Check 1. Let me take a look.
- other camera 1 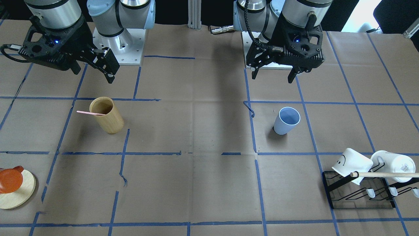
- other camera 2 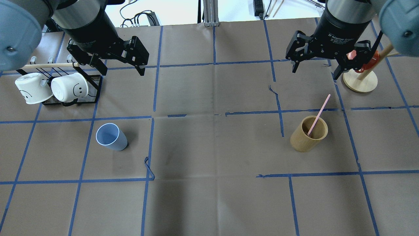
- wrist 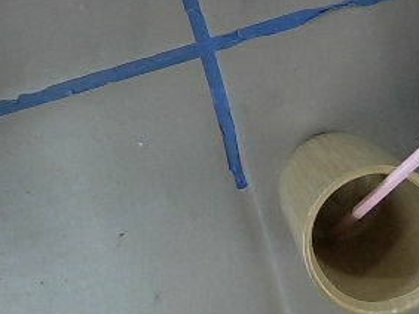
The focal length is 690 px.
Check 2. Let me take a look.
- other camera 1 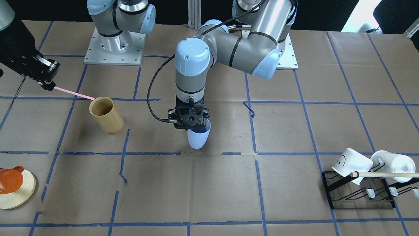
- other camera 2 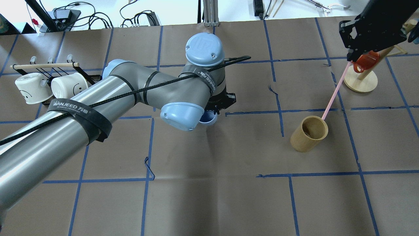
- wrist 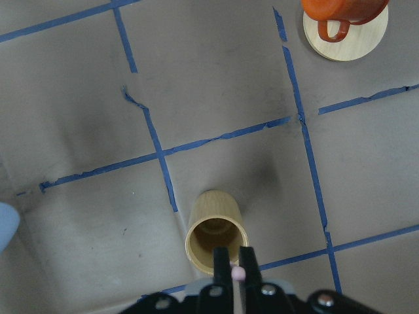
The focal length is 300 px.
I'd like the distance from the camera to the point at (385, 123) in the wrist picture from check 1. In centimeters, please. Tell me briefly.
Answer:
It's 47.3 cm away.
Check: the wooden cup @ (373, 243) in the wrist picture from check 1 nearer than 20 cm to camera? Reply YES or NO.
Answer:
NO
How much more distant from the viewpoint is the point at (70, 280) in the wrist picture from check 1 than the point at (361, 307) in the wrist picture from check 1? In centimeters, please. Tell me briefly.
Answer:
Roughly 13.0 cm farther from the camera.
